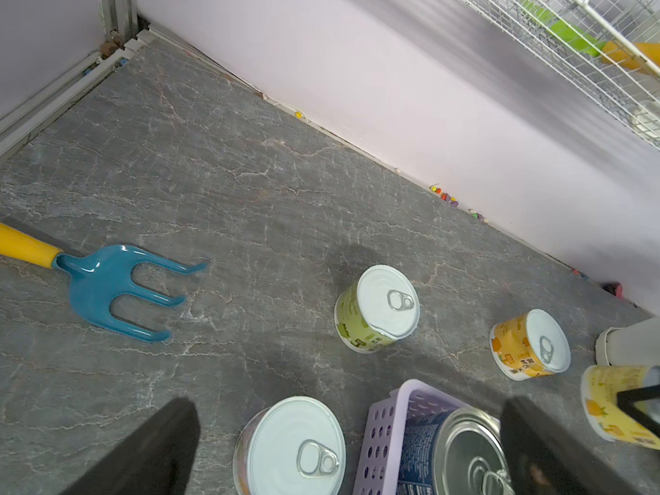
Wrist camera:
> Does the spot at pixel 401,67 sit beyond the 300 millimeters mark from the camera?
Yes.
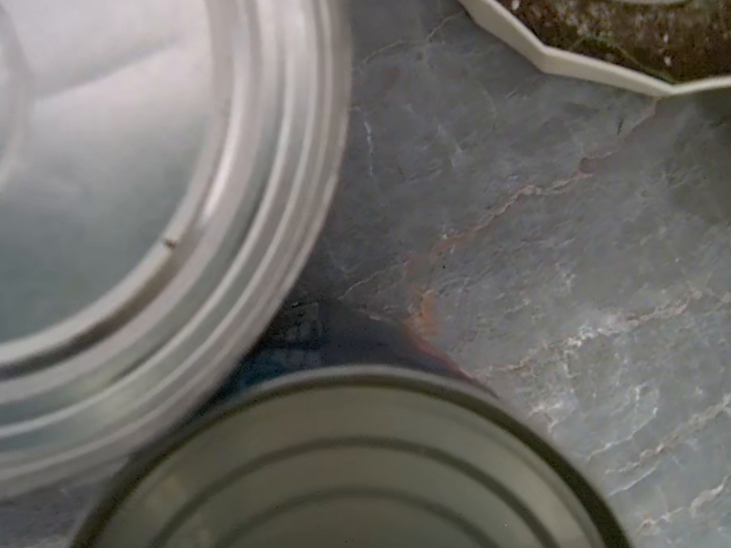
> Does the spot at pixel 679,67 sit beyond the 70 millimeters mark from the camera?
Yes.
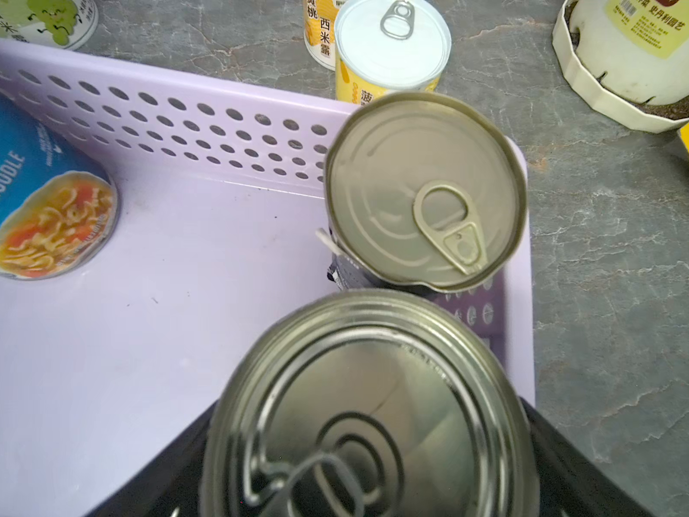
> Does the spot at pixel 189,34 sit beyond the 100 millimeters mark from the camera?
Yes.
